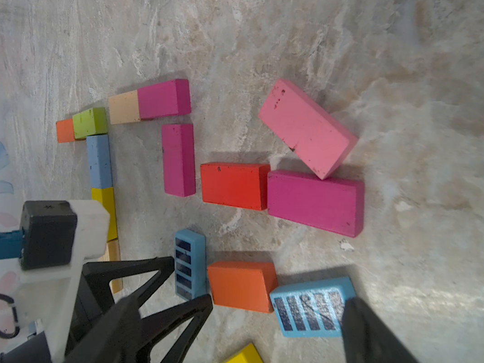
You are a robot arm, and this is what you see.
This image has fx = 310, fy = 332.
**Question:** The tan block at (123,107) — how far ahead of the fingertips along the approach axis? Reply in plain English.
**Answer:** Along where the gripper points, the separation between its tips and the tan block at (123,107) is 24.1 centimeters.

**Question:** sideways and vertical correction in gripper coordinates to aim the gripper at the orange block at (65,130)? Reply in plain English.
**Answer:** The sideways and vertical offset from the gripper's axis to the orange block at (65,130) is 25.4 centimeters left and 9.1 centimeters down.

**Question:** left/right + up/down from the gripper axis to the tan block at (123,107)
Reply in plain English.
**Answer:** In gripper coordinates, pointing the fingers straight at the tan block at (123,107) calls for a shift of 13.2 centimeters left and 2.7 centimeters down.

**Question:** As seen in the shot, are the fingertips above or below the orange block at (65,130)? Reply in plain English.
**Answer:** In the shot, the fingertips are below the orange block at (65,130).

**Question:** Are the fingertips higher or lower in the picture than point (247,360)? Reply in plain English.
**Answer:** In the picture, the fingertips appear higher than point (247,360).

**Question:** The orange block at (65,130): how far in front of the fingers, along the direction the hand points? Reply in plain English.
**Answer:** The approach-axis offset between the TCP and the orange block at (65,130) is 32.3 centimeters.

